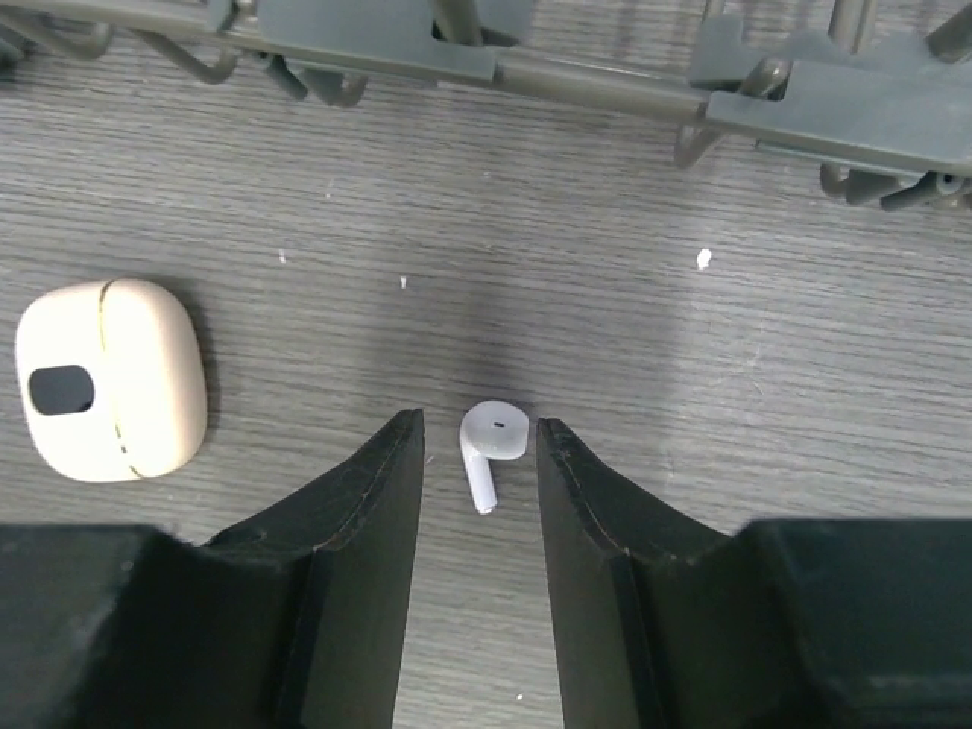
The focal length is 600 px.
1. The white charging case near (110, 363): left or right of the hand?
left
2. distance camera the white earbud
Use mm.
155 millimeters
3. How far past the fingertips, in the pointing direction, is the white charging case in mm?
11 millimeters
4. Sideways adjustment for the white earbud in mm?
right by 4 millimeters
